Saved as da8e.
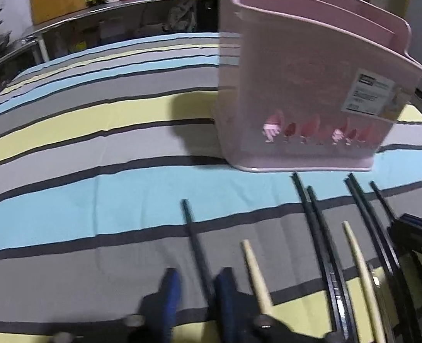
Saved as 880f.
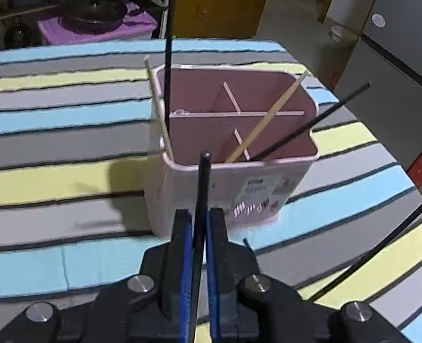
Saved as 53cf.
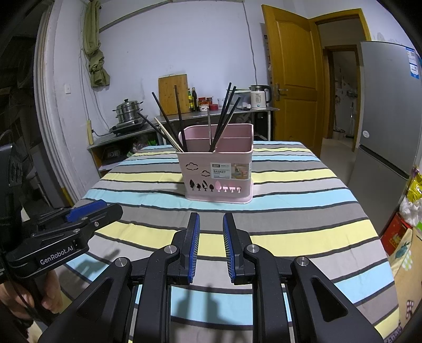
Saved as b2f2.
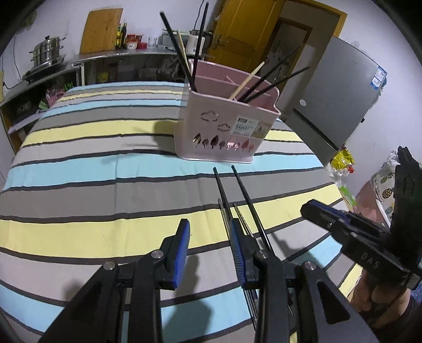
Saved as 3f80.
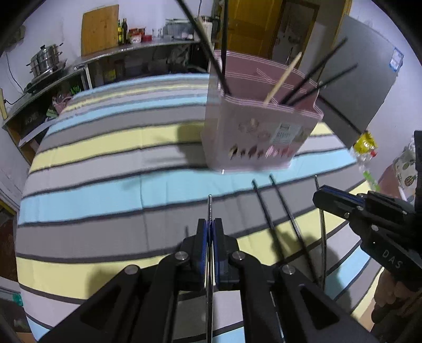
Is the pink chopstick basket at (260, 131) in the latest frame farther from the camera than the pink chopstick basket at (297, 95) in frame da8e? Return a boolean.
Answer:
True
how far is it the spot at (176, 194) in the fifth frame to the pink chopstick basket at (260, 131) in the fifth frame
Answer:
12.5cm
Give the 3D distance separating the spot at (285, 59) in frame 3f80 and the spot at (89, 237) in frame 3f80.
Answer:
427.4cm
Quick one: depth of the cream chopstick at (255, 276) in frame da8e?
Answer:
11.6cm
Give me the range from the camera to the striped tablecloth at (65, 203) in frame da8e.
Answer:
13.9cm
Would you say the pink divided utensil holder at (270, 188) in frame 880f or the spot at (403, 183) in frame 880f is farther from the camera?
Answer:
The spot at (403, 183) in frame 880f
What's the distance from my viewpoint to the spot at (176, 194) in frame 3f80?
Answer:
19.5cm
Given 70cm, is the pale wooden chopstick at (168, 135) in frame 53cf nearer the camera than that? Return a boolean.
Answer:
True
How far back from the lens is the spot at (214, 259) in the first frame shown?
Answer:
12.3cm
